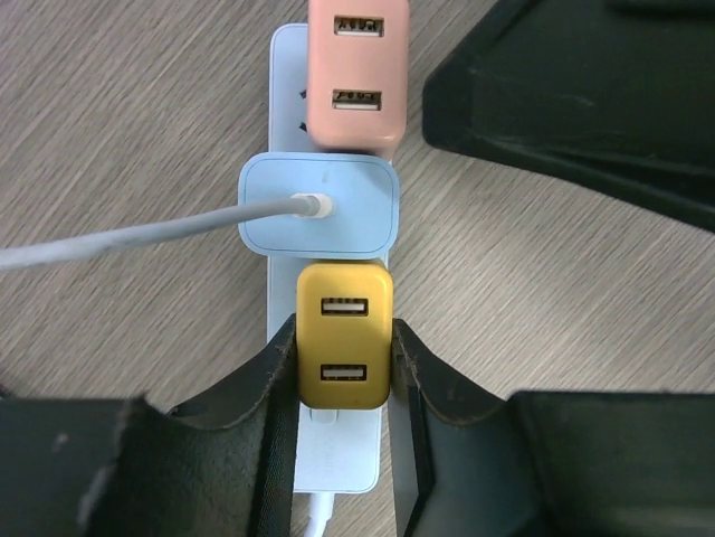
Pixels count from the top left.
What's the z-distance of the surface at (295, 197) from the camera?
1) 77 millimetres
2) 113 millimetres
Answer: 2
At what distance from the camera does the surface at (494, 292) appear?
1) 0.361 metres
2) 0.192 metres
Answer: 2
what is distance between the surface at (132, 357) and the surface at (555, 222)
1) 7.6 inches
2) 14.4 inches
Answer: 1
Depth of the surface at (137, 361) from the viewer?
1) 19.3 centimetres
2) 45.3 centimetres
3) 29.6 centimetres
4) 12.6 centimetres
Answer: 1
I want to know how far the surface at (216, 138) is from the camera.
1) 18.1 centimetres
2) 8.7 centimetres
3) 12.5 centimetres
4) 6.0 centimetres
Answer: 1
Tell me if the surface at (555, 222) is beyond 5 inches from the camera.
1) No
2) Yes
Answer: 2
